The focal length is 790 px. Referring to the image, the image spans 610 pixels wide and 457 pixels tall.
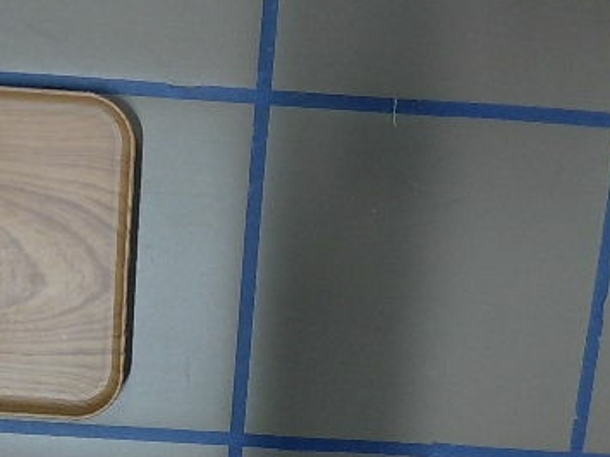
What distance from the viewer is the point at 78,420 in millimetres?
544

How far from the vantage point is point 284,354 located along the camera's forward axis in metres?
0.552

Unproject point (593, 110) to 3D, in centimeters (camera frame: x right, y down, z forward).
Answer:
(19.0, -7.8, 54.5)

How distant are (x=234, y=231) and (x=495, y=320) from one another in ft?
0.625

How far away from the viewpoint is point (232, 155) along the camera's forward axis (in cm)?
52.6

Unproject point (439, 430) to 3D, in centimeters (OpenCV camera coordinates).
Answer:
(9.4, 14.2, 57.3)

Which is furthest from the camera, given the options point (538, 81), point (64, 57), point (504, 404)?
point (504, 404)

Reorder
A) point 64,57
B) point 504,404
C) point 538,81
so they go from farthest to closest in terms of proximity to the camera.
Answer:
point 504,404 > point 538,81 > point 64,57

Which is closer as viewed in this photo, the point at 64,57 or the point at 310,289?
the point at 64,57

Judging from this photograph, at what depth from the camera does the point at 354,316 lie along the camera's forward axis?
55.3cm

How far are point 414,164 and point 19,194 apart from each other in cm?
26.4

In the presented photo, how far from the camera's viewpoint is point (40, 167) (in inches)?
20.15

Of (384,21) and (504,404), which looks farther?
(504,404)

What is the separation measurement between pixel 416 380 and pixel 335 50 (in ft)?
0.765

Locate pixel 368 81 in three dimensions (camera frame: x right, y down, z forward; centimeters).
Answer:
(4.1, -9.6, 52.7)

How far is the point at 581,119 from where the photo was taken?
54.5 centimetres

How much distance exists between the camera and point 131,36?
50.6 centimetres

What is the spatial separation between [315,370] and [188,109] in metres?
0.200

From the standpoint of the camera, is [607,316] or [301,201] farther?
[607,316]

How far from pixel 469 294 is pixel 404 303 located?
0.045 meters

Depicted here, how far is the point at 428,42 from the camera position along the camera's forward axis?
527 millimetres

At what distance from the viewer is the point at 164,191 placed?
52.5 centimetres

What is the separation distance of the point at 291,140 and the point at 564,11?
7.67 inches
